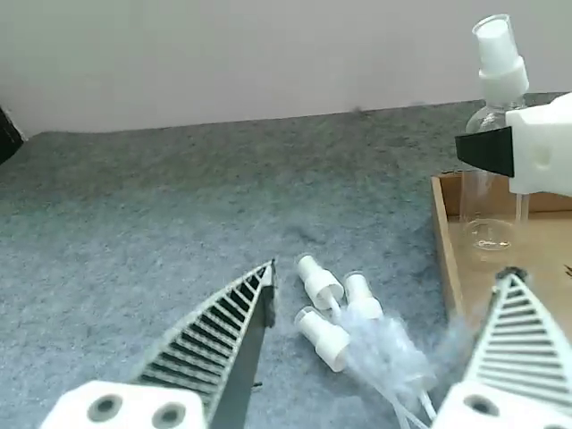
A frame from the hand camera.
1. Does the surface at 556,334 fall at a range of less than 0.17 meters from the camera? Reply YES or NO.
YES
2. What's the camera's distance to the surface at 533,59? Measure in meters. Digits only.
0.383
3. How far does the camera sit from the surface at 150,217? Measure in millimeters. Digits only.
382
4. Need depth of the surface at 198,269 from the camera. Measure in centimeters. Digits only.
32.4
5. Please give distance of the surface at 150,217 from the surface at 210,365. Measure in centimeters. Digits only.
31.3
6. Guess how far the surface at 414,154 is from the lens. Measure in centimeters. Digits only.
37.6
